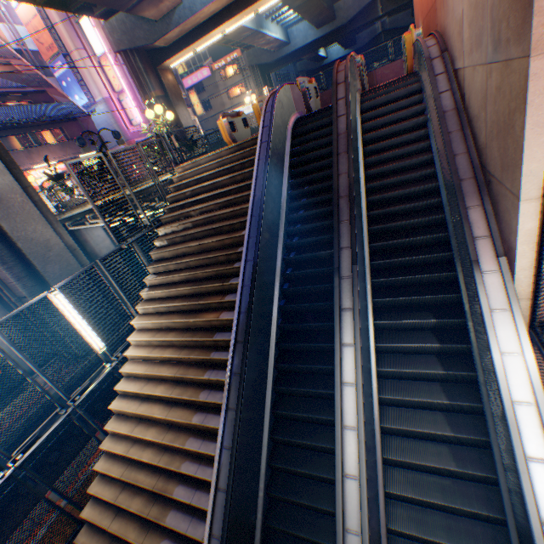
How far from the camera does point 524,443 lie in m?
3.00

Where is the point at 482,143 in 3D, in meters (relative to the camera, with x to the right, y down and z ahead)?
(3.44, -2.10, 4.45)

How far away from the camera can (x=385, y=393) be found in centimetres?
456

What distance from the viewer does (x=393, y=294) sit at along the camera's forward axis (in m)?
5.16

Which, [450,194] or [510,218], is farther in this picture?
[450,194]

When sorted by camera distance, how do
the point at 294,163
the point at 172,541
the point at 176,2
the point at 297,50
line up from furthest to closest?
the point at 297,50 → the point at 176,2 → the point at 294,163 → the point at 172,541

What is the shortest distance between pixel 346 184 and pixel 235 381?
4.23 metres

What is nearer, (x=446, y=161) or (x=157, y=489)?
(x=446, y=161)

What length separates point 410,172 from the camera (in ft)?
19.7

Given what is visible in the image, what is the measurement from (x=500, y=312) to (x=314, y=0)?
2973cm

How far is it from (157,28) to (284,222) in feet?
59.1

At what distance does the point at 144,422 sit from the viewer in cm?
638

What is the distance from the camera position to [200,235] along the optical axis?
7883 millimetres

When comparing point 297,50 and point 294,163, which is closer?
point 294,163

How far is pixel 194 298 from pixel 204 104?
5665cm

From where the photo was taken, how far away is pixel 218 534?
3.97m

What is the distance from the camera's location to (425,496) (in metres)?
3.88

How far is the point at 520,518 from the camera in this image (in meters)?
3.00

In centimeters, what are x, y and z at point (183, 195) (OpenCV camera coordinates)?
(-295, -256, 904)

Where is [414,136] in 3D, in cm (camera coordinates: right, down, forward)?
(330, -314, 630)

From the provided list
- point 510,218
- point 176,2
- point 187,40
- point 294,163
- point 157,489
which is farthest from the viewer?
point 187,40

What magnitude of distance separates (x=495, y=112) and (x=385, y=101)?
13.0 feet

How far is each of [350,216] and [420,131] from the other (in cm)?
322
